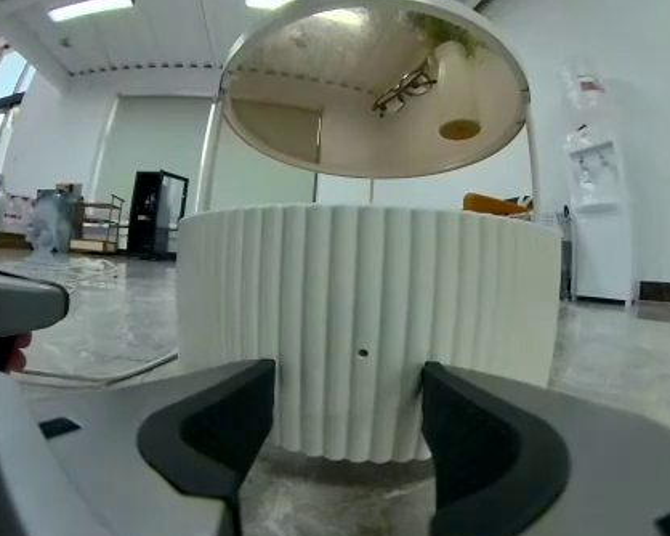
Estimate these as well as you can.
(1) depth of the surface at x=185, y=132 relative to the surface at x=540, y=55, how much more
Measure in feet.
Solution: 6.6
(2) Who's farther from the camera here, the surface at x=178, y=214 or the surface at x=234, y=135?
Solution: surface at x=234, y=135
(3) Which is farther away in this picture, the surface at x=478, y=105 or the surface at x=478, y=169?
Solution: surface at x=478, y=169
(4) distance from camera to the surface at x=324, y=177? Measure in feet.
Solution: 11.5
